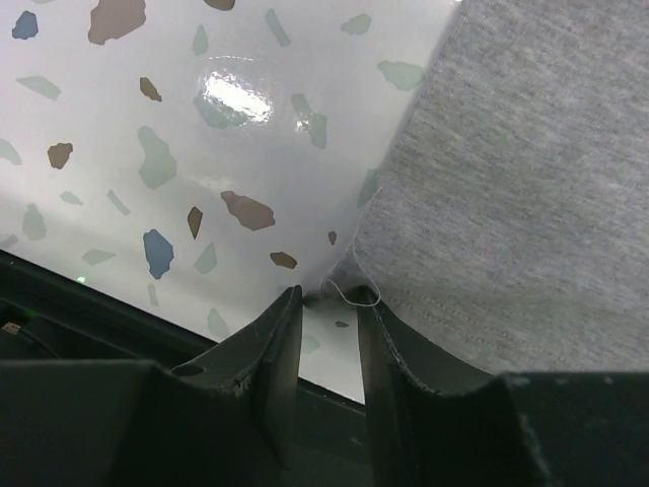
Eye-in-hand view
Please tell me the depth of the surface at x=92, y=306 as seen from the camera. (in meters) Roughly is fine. It's about 0.17 m away.
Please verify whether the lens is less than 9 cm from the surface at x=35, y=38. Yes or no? No
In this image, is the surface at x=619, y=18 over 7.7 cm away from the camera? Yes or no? Yes
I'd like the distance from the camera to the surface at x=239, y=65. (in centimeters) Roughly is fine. Its depth is about 12 cm.
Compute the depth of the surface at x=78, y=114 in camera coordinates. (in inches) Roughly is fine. 5 in from the camera.
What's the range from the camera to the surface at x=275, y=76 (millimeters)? The depth is 123 mm.
